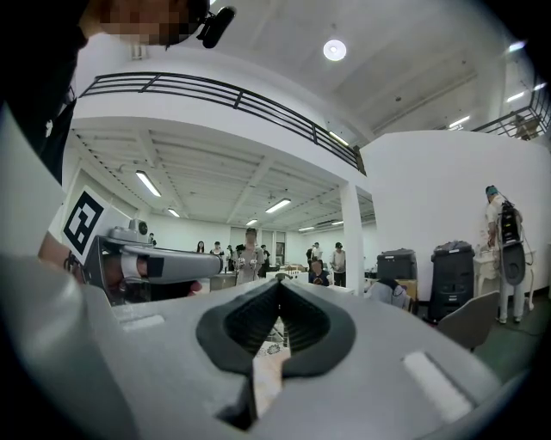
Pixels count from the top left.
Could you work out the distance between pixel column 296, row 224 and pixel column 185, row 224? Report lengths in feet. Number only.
17

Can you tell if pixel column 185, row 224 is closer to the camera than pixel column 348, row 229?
Nope.

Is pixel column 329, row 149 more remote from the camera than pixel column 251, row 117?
Yep.

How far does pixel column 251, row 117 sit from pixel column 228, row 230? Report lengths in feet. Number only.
17

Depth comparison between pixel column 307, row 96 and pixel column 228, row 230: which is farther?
pixel column 228, row 230

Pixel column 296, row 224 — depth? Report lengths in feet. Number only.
20

